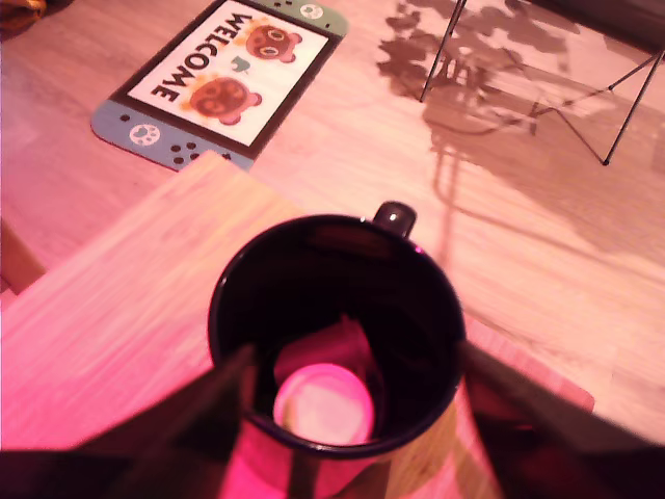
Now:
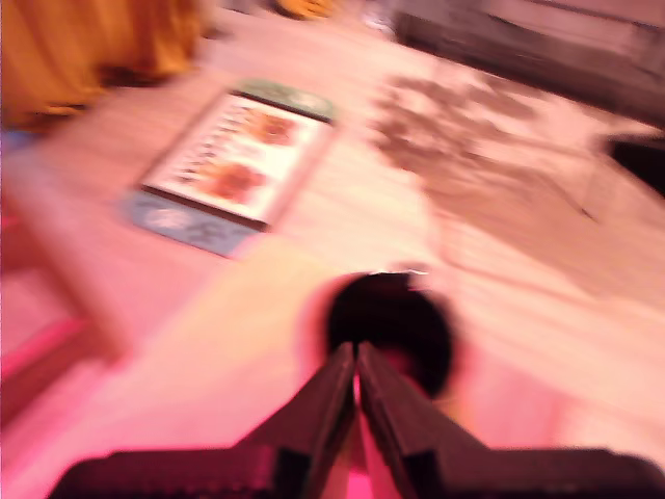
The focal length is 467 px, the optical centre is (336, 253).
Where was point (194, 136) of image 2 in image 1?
[184, 45]
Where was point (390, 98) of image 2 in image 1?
[403, 15]
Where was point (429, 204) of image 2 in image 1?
[434, 139]
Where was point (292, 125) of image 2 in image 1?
[293, 39]
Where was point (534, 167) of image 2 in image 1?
[553, 106]
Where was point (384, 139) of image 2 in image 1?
[393, 63]
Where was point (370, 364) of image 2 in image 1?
on the gripper
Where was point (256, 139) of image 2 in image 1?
[251, 53]
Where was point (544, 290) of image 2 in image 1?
[548, 240]
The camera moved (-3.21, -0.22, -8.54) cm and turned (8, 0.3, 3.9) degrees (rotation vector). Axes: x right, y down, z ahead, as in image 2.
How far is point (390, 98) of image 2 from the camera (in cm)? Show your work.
In image 1: (403, 15)
Lens distortion: small
Corrected for the turn = (403, 15) rotated by (-8, -0.3, -3.9) degrees = (383, 89)
Parallax in y = 89 − 98 = -9 px, too small to triangulate
Depth ≈ 197.6 cm
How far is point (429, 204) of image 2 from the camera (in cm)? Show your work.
In image 1: (434, 139)
Lens distortion: small
Corrected for the turn = (434, 139) rotated by (-8, -0.3, -3.9) degrees = (423, 200)
Parallax in x = 423 − 429 = -6 px, too small to triangulate
Depth ≈ 157.0 cm
